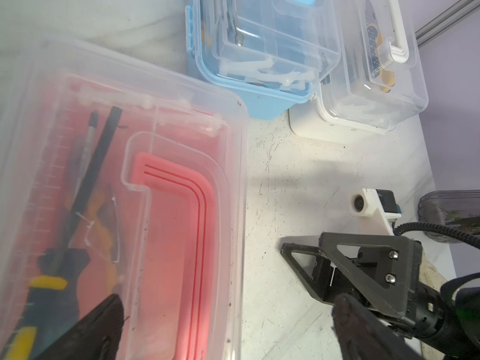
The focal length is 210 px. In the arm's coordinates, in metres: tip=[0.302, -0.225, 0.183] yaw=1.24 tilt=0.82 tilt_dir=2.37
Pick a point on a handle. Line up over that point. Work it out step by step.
Handle: at (399, 48)
Where the gripper would land: (172, 271)
Error right in the picture ≈ 0.276 m
Error up in the picture ≈ 0.280 m
Picture right, in the arm's axes = (cos(yaw), sin(yaw)) = (cos(1.24), sin(1.24)) = (0.325, 0.946)
Picture up, in the arm's axes = (-sin(yaw), cos(yaw)) = (-0.946, 0.325)
Move = error right · picture right + error up · picture up = 0.276 · (0.325, 0.946) + 0.280 · (-0.946, 0.325) = (-0.175, 0.352) m
Target = tip + move = (0.302, -0.225) + (-0.175, 0.352) = (0.127, 0.127) m
Length of the move = √((-0.175)² + 0.352²) = 0.393 m
Lined up before moving (within 0.02 m)? 0.393 ≥ 0.02, so no
